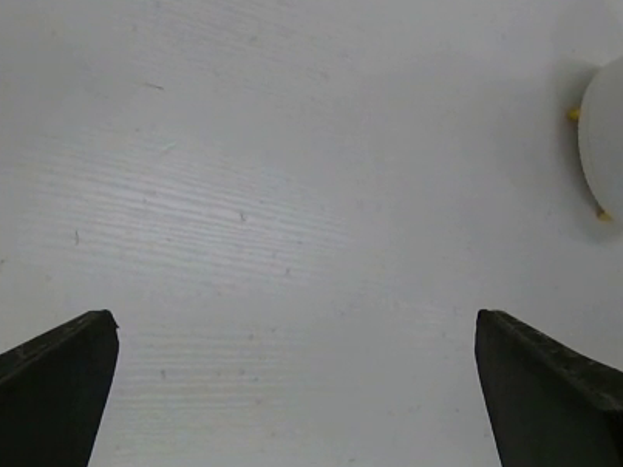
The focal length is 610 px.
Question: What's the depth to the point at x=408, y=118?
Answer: Its depth is about 40.6cm.

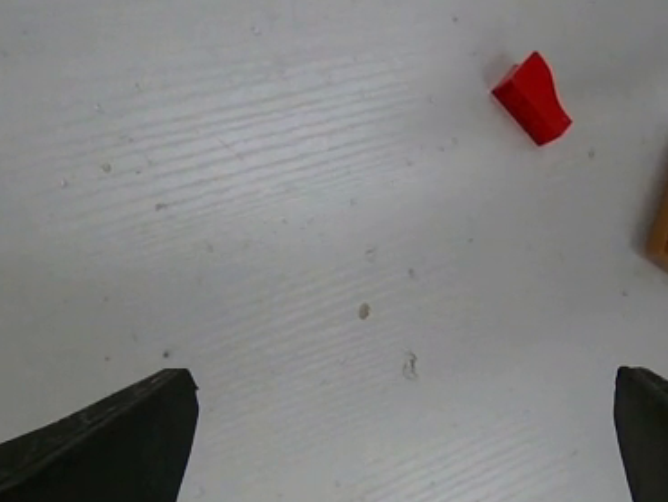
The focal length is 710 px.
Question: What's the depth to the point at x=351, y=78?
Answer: Its depth is about 27.3cm.

